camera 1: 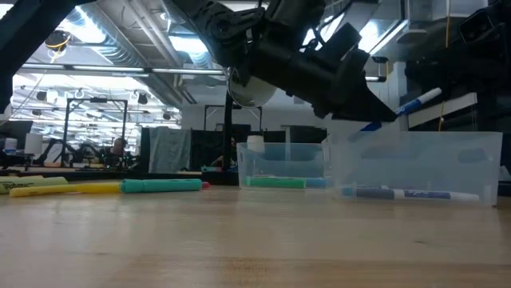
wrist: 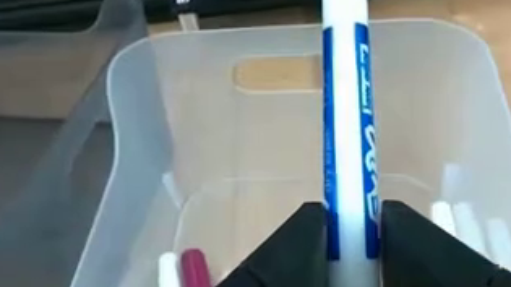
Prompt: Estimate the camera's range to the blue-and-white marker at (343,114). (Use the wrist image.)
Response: 108 mm.

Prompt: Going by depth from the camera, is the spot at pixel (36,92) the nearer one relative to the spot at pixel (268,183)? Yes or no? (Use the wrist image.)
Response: No.

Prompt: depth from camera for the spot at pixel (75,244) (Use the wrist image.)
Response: Close to 190 mm.

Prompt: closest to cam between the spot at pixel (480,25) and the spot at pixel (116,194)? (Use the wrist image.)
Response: The spot at pixel (116,194), by the look of it.

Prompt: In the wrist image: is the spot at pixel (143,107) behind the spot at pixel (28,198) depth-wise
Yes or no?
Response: Yes.

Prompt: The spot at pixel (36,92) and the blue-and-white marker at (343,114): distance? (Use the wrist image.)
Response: Best guess: 239 mm.

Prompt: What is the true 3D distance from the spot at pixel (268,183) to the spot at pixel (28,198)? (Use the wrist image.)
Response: My estimate is 110 mm.

